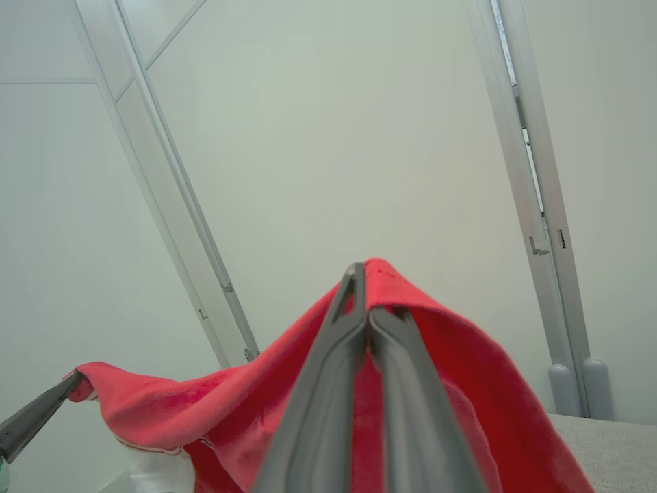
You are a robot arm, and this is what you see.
Between pixel (428, 119) and pixel (100, 107), the more distant from the lens is pixel (100, 107).
Looking through the camera, pixel (141, 266) is about 1.019m away.
Judging by eye, pixel (121, 192) is 1.011m from the camera.
